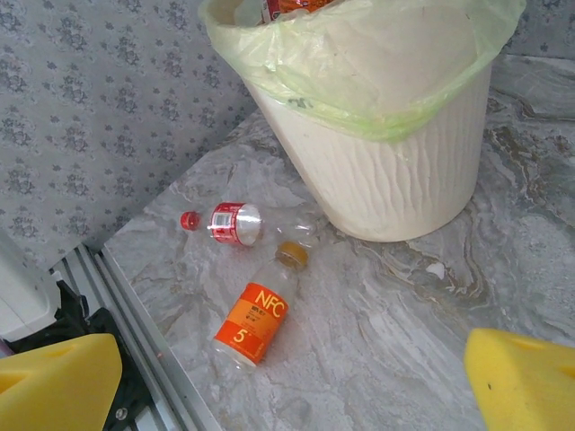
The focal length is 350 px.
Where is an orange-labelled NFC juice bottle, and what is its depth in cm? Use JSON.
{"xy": [248, 329], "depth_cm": 38.0}
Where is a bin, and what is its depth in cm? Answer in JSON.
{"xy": [370, 89], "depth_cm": 26.4}
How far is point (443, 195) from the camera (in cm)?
38.4
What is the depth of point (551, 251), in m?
0.367
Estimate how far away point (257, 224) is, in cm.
51.1
